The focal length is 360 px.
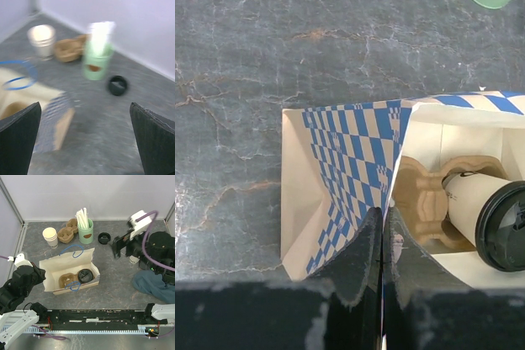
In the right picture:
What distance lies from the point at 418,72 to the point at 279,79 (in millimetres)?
172

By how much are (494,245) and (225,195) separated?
0.854ft

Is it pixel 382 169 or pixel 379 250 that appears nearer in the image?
pixel 379 250

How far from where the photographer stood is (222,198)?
0.368 m

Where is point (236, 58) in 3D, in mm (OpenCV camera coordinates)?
(-115, -120, 385)

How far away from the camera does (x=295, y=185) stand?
1.208 feet

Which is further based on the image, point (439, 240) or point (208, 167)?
point (439, 240)

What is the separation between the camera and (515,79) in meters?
0.503

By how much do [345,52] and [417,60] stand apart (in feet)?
0.306

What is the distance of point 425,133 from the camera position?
0.414 metres

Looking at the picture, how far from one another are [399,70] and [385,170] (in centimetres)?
33.0

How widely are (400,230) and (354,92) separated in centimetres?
32.6

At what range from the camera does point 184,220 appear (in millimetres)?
356

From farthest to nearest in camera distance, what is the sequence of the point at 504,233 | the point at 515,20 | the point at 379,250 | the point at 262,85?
the point at 515,20 → the point at 262,85 → the point at 504,233 → the point at 379,250

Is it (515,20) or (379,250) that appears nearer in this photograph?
(379,250)

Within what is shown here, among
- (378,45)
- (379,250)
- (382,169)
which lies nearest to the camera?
(379,250)

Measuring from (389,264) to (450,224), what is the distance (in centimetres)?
31.9

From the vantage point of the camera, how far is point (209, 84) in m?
0.374

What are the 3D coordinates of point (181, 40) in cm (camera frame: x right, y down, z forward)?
(-16.4, -13.1, 37.1)

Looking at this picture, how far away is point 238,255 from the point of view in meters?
0.367

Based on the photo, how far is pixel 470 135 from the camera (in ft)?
1.400

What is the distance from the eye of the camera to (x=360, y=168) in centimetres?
17.0

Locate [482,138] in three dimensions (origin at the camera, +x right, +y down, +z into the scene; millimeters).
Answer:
(162, -45, 429)
